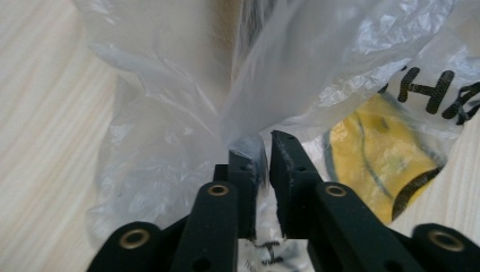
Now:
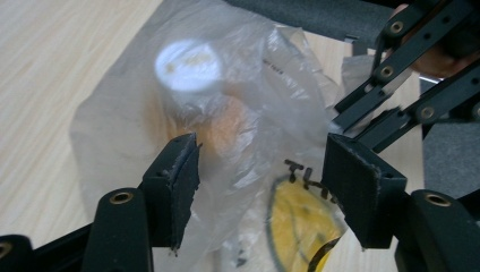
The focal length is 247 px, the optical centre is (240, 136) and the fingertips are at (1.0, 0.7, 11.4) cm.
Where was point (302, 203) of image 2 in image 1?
[376, 111]
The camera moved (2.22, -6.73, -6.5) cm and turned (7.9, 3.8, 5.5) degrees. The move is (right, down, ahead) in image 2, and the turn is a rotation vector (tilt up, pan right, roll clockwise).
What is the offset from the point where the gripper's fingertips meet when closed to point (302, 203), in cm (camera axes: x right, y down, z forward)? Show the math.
In image 1: (376, 111)
Lens distortion: small
Without the rotation = (376, 111) rotated by (-7.9, -3.8, -5.5) degrees = (353, 134)
Parallax in y = 134 - 203 = -69 px
Pixels from centre = 134 - 136 = -2 px
Depth = (focal length * move down - pixels from centre * move ahead) / parallax = (247 * (-6.73) - (-2) * (-6.5)) / (-69) = (-1662.31 - 13) / (-69) = -1675.31 / (-69) = 24.3 cm
Right of the camera = (x - centre x) * depth / focal length = (302 - 240) * 24.3 / 247 = 6.1 cm
Down from the camera = (y - centre y) * depth / focal length = (203 - 136) * 24.3 / 247 = 6.6 cm
Offset = (right, down, depth) - fingertips = (6.1, 6.6, 24.3) - (1.0, 0.7, 11.4) = (5.1, 5.9, 12.9) cm
Would closing now pinch that exact spot? no
